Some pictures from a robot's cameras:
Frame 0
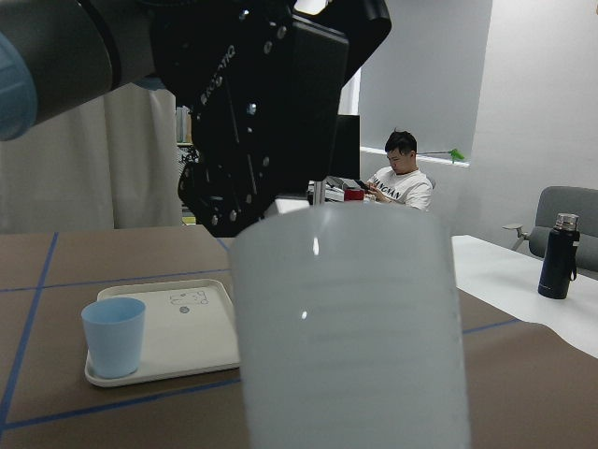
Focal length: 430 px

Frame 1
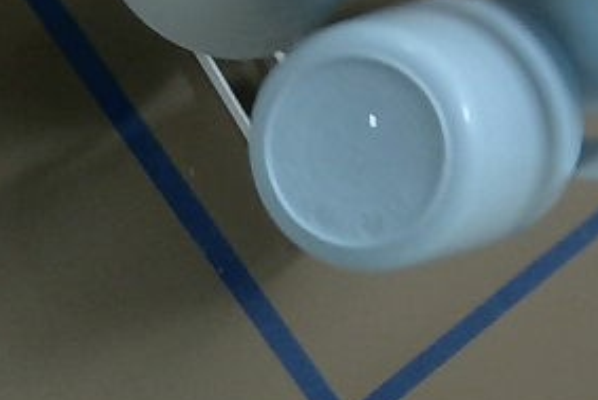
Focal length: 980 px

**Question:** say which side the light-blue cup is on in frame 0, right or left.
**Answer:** left

